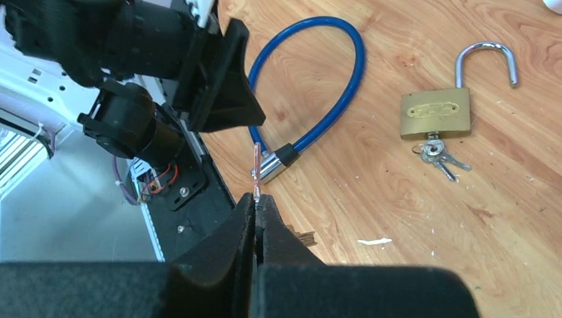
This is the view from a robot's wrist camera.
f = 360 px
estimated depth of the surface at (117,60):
10.0 inches.
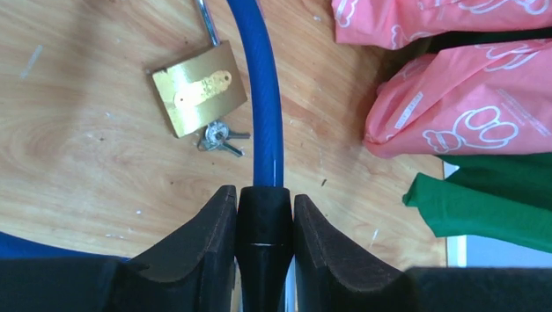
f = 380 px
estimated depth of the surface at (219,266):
3.6 inches.
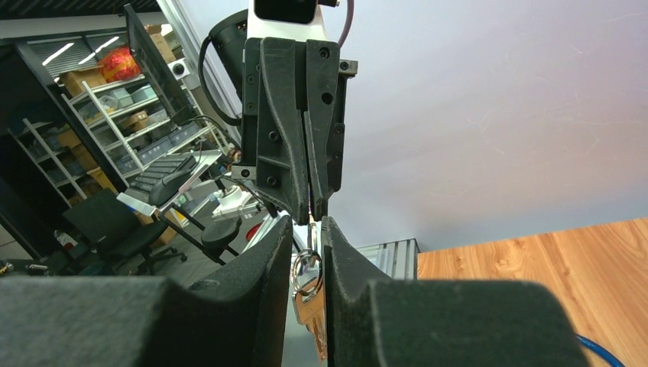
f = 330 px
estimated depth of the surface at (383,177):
29.4 inches.
